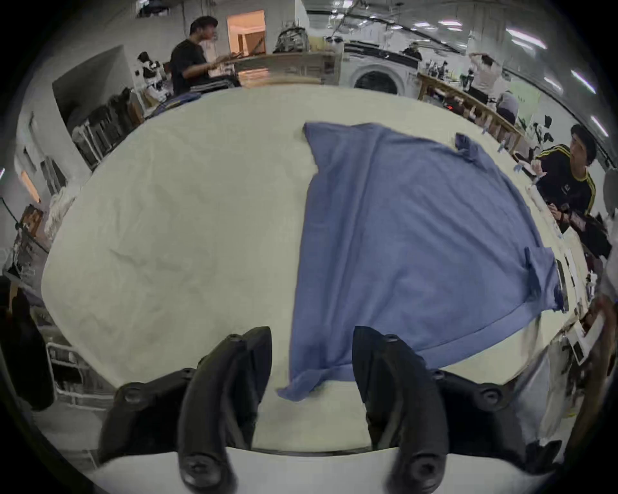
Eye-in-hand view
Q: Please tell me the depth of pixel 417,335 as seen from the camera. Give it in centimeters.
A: Measured from the camera, pixel 417,335 is 18.5 cm away.
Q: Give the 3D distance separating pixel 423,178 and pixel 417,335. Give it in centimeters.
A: A straight line from pixel 423,178 to pixel 417,335 would be 26.3 cm long.
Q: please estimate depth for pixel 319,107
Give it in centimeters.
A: In camera coordinates, pixel 319,107 has a depth of 42.8 cm.
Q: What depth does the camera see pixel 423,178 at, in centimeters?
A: Pixel 423,178 appears at a camera distance of 27.8 cm.
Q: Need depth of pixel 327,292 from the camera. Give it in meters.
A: The range from the camera to pixel 327,292 is 0.198 m.
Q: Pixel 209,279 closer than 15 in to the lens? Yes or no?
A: Yes
